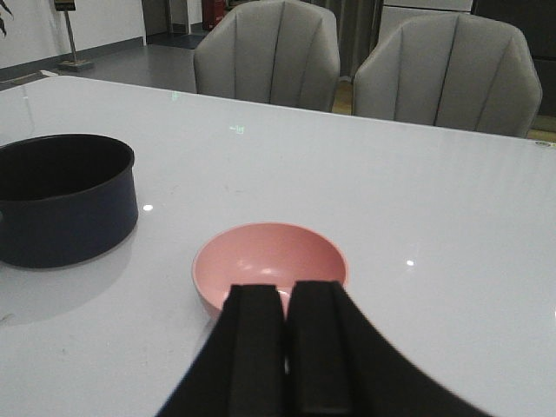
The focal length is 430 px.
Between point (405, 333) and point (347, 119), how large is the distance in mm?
574

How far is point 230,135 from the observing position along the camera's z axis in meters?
0.776

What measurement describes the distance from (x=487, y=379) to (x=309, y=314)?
1.050ft

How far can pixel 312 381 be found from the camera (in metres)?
0.074

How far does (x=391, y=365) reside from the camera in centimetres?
7.8

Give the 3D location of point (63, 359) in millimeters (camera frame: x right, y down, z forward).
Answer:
(-169, 129, 345)

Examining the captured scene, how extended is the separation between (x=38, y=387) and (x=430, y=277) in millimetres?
367

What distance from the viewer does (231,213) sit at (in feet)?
1.784

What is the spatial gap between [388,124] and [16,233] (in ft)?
2.214

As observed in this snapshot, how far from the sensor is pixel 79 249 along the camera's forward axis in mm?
441

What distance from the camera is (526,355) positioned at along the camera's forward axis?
365 millimetres

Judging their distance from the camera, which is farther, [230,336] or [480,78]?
[480,78]

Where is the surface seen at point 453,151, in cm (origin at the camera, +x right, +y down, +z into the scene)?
(30.8, -8.1, 74.8)

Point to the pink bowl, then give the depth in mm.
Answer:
(270, 265), 422 mm

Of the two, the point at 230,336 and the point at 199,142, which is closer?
the point at 230,336

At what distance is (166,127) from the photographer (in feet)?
2.639

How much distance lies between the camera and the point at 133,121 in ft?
2.711

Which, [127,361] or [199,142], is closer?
[127,361]
